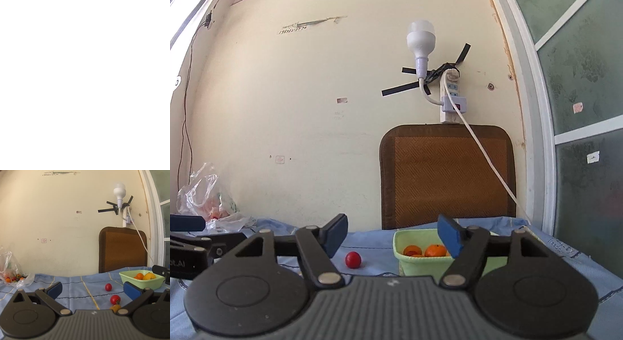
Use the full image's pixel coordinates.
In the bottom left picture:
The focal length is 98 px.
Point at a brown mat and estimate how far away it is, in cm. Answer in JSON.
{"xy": [123, 250], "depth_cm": 59.6}
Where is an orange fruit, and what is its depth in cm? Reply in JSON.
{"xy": [139, 276], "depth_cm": 43.4}
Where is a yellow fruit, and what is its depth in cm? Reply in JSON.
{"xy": [149, 276], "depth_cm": 34.4}
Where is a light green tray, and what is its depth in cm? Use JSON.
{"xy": [144, 284], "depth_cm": 29.1}
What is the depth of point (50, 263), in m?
0.519
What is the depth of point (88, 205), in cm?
53.6
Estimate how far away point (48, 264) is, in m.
0.516
